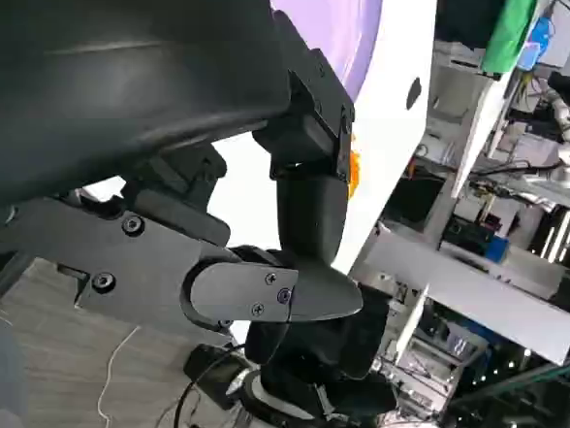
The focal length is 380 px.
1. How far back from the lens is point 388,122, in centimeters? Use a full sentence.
Measured from the camera, point 388,122 is 63 centimeters away.
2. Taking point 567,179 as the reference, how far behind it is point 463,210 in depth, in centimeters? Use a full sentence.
Compared with point 567,179, point 463,210 is farther from the lens by 255 centimeters.
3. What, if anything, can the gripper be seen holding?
Nothing that can be seen
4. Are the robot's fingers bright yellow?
No, the robot's fingers are black and dark grey.
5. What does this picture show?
A close view of a black robotic hand near a white tabletop with a purple round item on it, in a cluttered workshop or lab.
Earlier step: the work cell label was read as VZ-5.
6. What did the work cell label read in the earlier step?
The work cell label read VZ-5.
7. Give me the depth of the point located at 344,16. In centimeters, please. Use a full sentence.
The z-distance from the camera to the point located at 344,16 is 36 centimeters.
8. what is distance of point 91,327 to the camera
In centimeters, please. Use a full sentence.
The camera sees point 91,327 at a depth of 118 centimeters.
